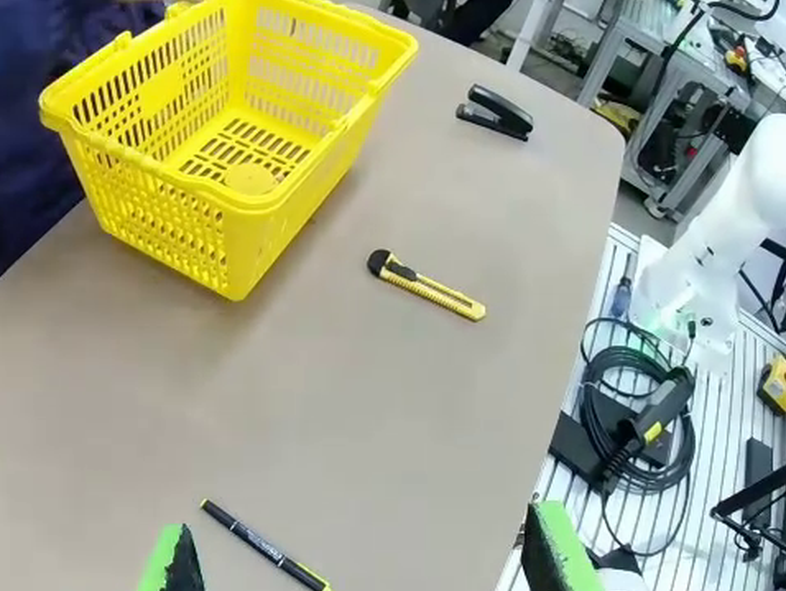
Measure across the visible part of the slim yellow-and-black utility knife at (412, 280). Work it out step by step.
True size ≈ 14.1 cm
Opposite edges: (371, 257), (479, 319)
Size in pixels = sqrt((479 - 371)^2 + (319 - 257)^2) = 125 px
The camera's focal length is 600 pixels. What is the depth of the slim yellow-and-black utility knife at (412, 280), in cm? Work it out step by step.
Depth = focal length * true size / size in pixels = 600 * 14.1 / 125 = 67.7 cm
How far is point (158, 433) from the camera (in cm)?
53.1
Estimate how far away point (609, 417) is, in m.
0.776
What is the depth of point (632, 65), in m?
2.364
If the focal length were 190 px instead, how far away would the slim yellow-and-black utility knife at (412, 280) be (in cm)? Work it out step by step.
Depth = focal length * true size / size in pixels = 190 * 14.1 / 125 = 21.4 cm
